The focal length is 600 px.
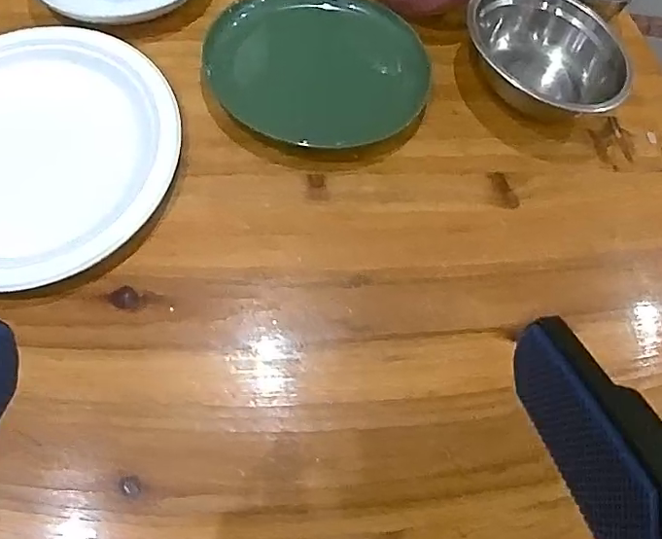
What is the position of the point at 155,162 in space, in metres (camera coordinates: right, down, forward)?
(-0.114, -0.068, 0.374)

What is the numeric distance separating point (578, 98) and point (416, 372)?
27.7cm

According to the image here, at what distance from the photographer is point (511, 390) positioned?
356 millimetres

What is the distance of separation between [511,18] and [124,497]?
0.462 m

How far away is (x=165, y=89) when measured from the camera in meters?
0.397

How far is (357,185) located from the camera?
0.406 m

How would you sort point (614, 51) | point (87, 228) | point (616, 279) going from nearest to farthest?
point (87, 228)
point (616, 279)
point (614, 51)

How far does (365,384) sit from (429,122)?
20.7cm

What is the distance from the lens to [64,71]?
0.407m

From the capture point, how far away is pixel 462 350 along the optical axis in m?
0.364

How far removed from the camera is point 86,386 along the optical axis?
1.047 ft

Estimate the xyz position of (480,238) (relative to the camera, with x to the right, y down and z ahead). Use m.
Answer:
(0.102, -0.018, 0.401)

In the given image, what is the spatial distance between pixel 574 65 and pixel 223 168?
317 millimetres

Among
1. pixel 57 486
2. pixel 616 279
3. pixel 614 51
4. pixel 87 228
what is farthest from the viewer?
pixel 614 51

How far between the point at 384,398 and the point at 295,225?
0.124 meters

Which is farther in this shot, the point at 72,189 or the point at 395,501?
the point at 72,189

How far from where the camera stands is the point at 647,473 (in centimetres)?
7.4

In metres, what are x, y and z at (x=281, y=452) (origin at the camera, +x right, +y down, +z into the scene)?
(-0.025, 0.102, 0.322)

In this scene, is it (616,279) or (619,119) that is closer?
(616,279)

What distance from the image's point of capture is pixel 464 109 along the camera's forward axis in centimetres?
45.3

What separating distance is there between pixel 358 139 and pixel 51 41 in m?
0.251

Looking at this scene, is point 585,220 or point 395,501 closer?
point 395,501

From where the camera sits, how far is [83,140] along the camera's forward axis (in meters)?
0.388
